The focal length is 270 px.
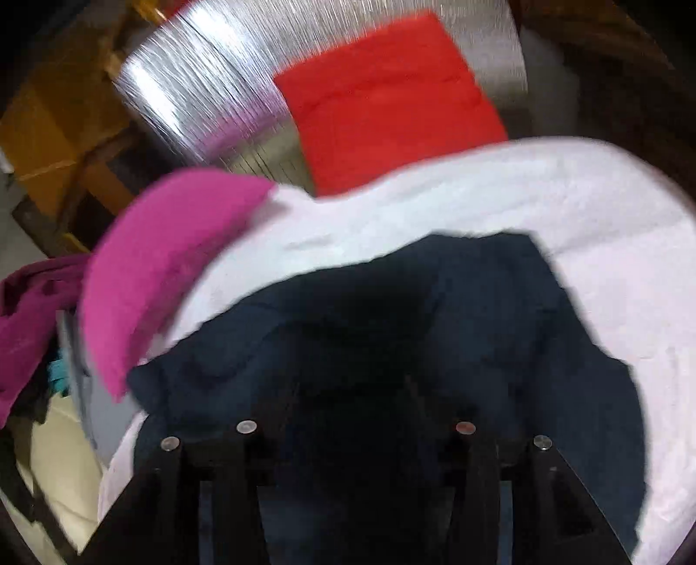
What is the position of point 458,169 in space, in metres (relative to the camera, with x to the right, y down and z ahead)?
(0.156, -0.203, 0.335)

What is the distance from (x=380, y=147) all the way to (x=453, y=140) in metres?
0.135

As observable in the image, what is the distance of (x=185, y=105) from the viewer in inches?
18.86

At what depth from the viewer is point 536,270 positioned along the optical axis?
6.07 inches

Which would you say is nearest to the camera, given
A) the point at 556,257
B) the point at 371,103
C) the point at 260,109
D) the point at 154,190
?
the point at 556,257

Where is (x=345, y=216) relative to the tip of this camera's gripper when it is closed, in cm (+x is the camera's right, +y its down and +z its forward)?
(-1.2, -16.7, 24.5)

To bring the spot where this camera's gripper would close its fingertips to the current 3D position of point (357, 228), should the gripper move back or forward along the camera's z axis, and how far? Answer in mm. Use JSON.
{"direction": "forward", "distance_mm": 219}

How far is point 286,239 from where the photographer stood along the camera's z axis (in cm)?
37.1

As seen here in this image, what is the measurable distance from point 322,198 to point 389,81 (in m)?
0.287

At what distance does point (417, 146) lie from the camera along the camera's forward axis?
0.397 meters

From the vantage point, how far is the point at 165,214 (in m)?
0.293

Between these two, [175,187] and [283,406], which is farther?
[175,187]

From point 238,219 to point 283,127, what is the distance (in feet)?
1.528

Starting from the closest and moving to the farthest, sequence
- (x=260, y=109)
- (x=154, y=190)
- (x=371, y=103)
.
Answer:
(x=154, y=190)
(x=371, y=103)
(x=260, y=109)

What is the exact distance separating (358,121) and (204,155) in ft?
1.718

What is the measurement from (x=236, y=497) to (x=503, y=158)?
0.457 m

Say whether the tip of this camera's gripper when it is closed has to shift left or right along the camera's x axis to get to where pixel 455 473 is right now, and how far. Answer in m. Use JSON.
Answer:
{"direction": "right", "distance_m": 0.030}

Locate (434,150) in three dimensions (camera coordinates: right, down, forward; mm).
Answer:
(142, -272, 392)

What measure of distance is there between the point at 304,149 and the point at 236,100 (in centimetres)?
31.3

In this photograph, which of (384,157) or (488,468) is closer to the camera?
(488,468)

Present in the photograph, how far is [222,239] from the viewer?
13.24 inches

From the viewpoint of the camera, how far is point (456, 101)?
36.6cm

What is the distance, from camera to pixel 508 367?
0.441ft

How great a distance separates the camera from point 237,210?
0.312 m

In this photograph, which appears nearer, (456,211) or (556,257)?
(556,257)

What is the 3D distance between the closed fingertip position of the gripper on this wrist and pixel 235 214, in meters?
0.287

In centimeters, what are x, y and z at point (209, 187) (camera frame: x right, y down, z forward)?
(-19.8, -16.3, 30.3)
